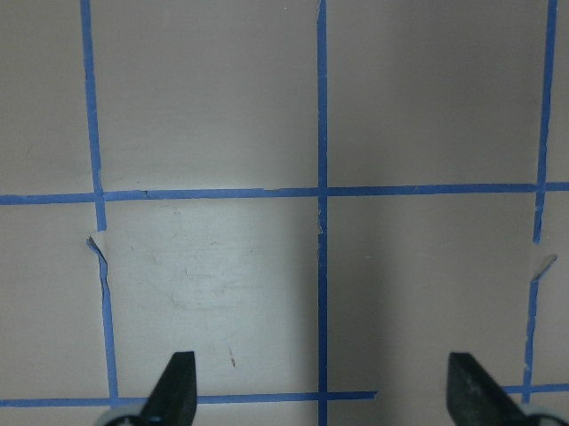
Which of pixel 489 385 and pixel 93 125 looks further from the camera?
pixel 93 125

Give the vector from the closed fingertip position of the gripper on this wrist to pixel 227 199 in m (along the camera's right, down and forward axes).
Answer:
(-0.078, -0.074, 0.289)

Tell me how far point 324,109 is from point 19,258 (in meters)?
0.372

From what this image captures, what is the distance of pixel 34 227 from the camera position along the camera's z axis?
44.9cm

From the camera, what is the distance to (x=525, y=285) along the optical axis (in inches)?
18.54

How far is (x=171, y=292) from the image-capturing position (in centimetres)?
46.2

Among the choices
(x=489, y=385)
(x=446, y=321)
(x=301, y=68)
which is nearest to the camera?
(x=489, y=385)

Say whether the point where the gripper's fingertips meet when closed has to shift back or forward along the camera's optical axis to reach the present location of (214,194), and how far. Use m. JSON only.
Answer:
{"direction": "forward", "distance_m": 0.288}

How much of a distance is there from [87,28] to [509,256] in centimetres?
51.7

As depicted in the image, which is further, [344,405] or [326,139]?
[344,405]

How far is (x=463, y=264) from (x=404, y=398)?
0.174m

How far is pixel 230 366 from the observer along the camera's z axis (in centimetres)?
47.6

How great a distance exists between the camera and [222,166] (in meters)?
0.444

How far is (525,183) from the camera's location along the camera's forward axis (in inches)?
17.90

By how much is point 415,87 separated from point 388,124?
47 mm

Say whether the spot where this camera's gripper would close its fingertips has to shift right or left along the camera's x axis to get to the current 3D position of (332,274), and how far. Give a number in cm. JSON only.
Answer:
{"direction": "right", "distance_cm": 3.8}

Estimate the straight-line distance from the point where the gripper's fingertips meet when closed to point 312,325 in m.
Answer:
0.319

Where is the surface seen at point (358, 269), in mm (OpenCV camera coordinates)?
(81, 62, 464)

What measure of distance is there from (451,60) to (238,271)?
322 mm

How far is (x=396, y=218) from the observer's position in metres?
0.457

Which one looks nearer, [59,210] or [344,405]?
[59,210]

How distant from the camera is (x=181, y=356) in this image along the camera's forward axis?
141mm

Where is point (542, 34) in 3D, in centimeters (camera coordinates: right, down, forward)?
(27.0, -19.1, 43.3)

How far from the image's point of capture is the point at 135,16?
42.1cm

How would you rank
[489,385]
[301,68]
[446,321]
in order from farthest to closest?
[446,321] > [301,68] > [489,385]

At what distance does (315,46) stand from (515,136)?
237 millimetres

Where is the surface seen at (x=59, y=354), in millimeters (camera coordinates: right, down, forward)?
(-260, 160, 469)
